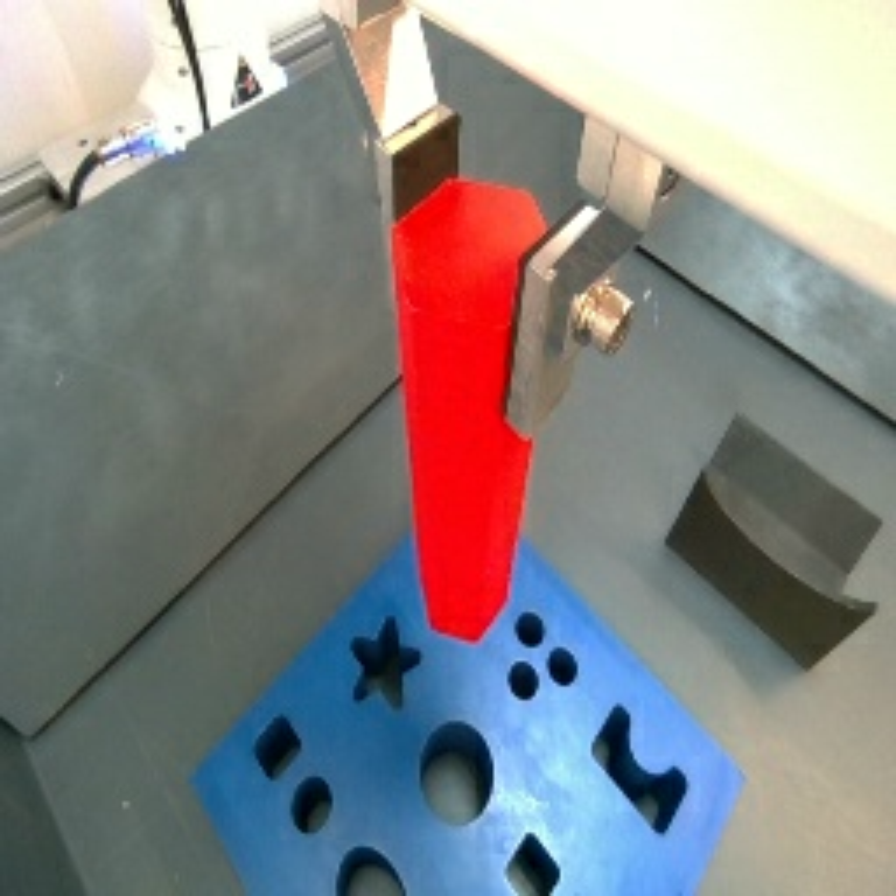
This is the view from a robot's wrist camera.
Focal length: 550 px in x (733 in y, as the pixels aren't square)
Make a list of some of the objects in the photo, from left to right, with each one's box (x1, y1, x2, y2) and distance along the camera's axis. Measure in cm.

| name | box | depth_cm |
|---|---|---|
| blue shape sorting board | [192, 539, 742, 896] | 31.6 |
| black curved block | [595, 707, 686, 833] | 34.1 |
| black curved block | [668, 416, 882, 668] | 44.3 |

